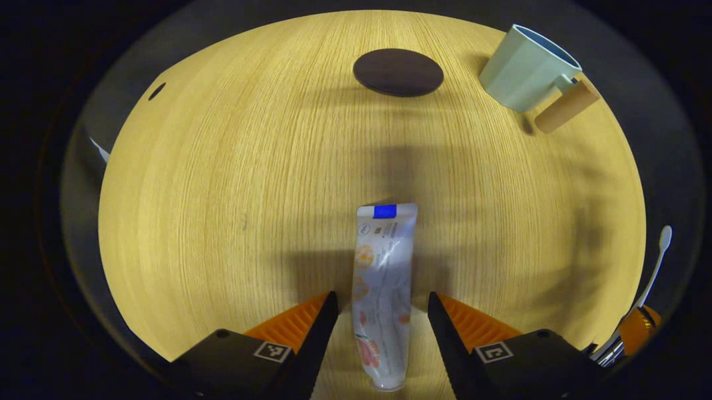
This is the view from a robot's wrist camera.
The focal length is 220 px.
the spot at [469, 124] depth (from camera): 161 millimetres
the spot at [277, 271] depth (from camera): 142 millimetres
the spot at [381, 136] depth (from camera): 161 millimetres
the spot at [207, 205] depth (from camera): 157 millimetres
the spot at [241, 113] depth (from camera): 179 millimetres
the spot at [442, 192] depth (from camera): 146 millimetres
